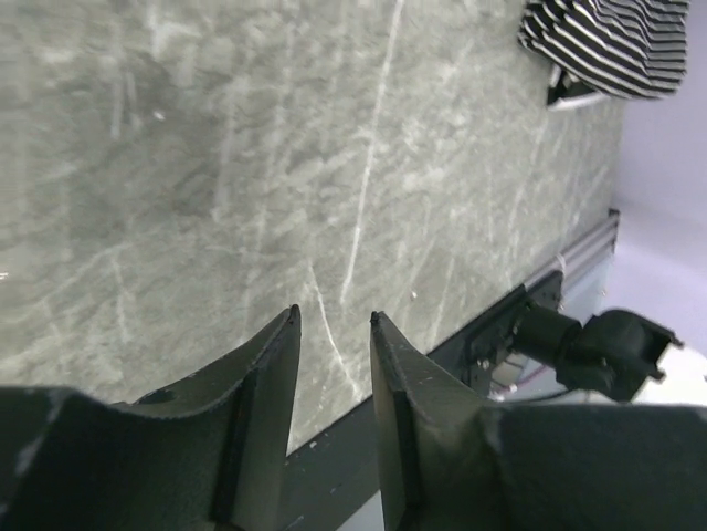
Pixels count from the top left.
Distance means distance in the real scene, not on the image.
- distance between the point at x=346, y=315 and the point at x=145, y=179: 17.3 cm
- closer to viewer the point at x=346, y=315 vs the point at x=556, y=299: The point at x=346, y=315
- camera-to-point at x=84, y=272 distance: 20.2 cm
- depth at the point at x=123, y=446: 4.6 cm
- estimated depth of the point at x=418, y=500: 6.3 cm
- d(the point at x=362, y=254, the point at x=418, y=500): 26.1 cm
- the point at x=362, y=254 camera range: 32.0 cm
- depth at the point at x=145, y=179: 20.7 cm
